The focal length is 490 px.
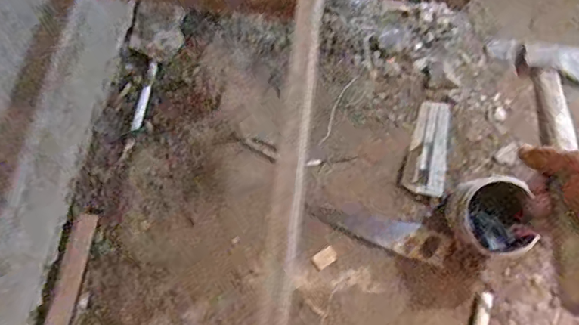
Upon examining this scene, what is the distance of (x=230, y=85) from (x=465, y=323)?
0.921 m

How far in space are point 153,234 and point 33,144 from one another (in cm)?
37.5

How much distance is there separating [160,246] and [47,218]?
29.0cm

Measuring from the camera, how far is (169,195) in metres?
1.373

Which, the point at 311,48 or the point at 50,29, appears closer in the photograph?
the point at 50,29

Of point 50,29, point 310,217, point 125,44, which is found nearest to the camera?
point 50,29

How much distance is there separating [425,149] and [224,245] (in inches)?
23.36

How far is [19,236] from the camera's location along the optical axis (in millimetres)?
1086

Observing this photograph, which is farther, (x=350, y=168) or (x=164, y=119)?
(x=164, y=119)

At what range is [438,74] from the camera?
56.91 inches

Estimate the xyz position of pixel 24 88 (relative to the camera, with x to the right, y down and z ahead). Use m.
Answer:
(-0.568, -0.158, 1.044)

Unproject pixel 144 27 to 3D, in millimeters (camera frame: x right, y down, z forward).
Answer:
(-473, -441, 1592)

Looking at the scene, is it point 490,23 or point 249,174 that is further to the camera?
point 490,23

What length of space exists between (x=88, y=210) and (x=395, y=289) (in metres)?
0.861

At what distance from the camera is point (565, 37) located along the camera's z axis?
162.6cm

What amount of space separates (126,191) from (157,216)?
13.5cm

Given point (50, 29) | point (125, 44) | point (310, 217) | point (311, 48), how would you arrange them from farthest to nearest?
point (125, 44)
point (311, 48)
point (310, 217)
point (50, 29)

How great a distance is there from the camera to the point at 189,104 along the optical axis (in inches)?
58.60

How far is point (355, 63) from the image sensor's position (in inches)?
56.97

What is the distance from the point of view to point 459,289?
1220 millimetres

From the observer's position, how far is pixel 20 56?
1007mm

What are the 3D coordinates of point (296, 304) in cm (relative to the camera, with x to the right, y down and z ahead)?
(1.8, 35.2, 121.0)

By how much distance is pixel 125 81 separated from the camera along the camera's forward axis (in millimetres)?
1541
